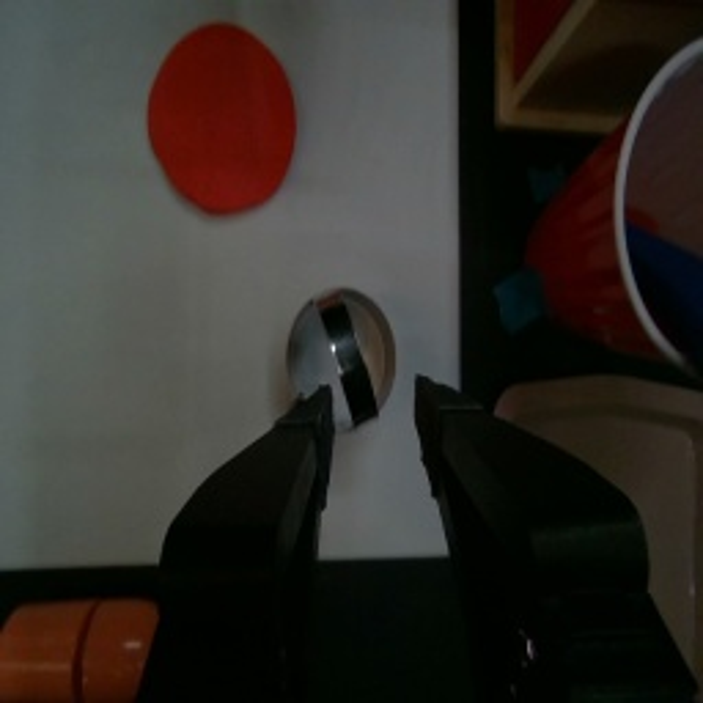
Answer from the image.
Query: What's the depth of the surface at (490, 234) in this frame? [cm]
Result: Maybe 25.7cm.
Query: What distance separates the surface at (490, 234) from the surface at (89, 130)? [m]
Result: Around 0.233m, point to point.
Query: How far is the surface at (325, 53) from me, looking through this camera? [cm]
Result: Maybe 25.0cm.
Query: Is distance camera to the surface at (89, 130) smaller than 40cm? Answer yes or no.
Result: Yes
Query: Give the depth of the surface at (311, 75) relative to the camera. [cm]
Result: That's 24.9cm.
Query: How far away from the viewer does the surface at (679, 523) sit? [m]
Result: The depth is 0.264m.
